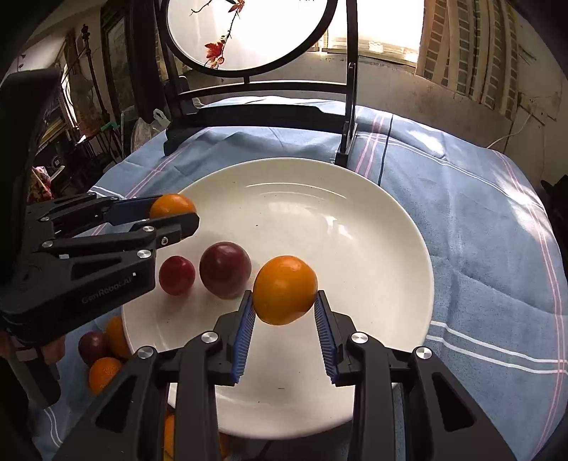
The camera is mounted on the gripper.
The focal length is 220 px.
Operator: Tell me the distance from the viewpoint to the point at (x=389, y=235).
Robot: 0.180 m.
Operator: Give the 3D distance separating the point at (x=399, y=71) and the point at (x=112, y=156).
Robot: 2.672 m.
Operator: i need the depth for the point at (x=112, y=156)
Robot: 1.732 m.
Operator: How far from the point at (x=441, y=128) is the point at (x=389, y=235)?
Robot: 0.918 m.
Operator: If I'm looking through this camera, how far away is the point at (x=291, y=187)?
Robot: 0.235 m.
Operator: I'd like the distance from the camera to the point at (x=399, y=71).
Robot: 0.599 m.
